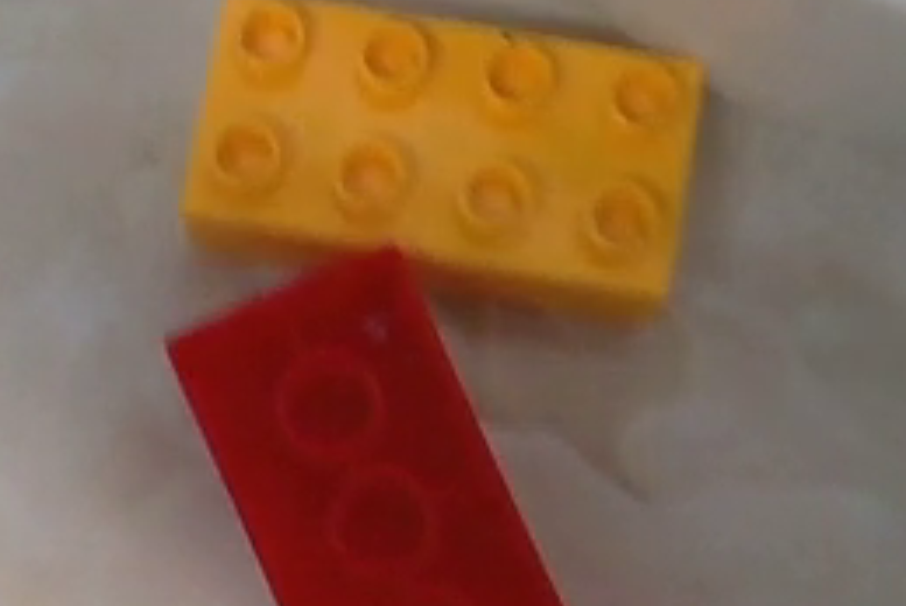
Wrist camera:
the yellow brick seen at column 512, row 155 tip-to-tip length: 6.3 cm.
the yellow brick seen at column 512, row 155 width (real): 3.2 cm.
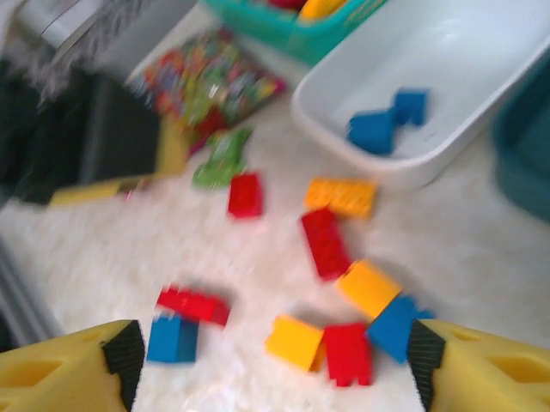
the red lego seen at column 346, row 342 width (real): 3.2 cm.
